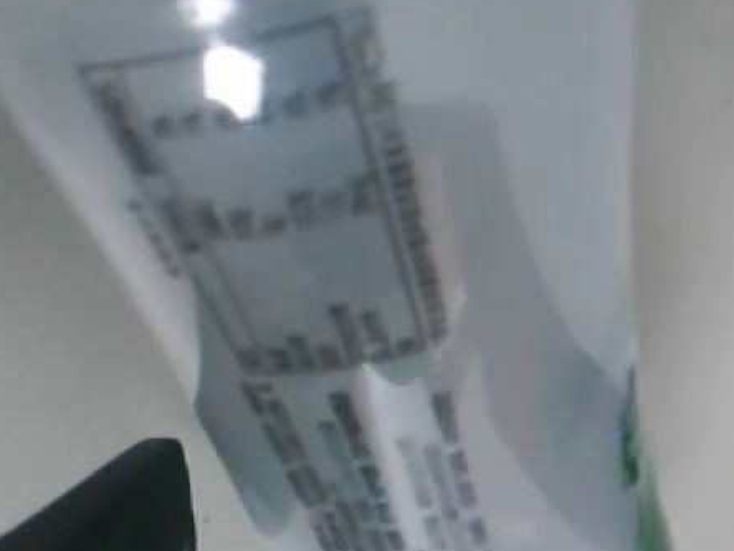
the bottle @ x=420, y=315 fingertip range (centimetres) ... 5.2
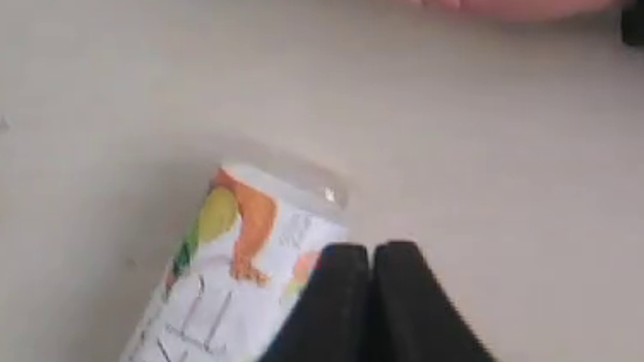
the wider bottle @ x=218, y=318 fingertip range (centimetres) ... 23.5
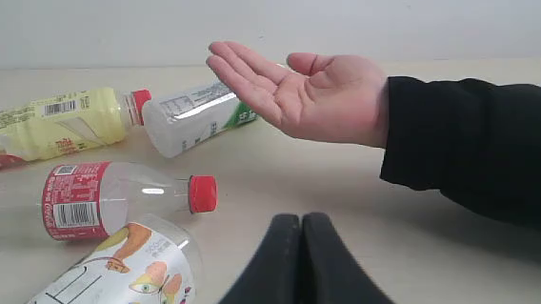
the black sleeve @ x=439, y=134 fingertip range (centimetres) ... 21.9
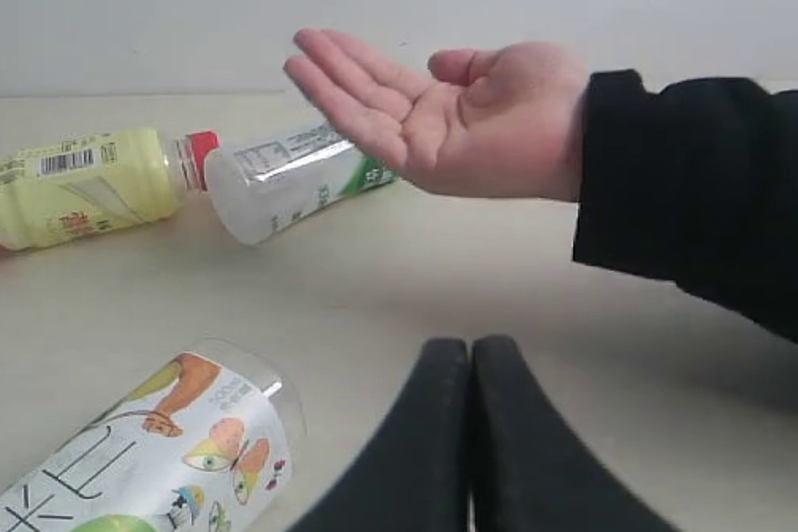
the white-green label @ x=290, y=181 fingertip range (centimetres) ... 38.4
